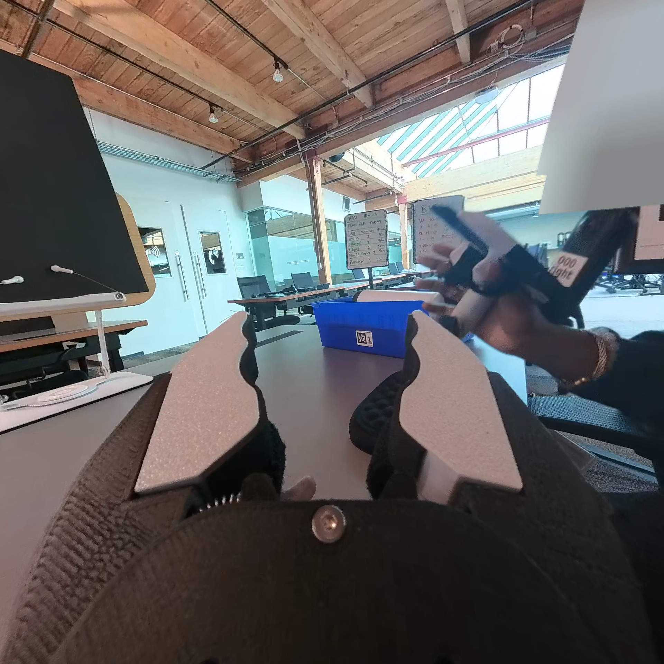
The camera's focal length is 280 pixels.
depth check: the white stand at (102, 342) vs the spot at pixel (85, 30), which is farther
The spot at pixel (85, 30)
depth of the spot at pixel (17, 489)
243 mm
Say the depth of the blue bin at (359, 330).
538 mm
Estimate depth: the grey table at (316, 395).
375 mm
Which would the camera see as farther away: the office chair at (592, 420) or the spot at pixel (37, 83)?
The spot at pixel (37, 83)
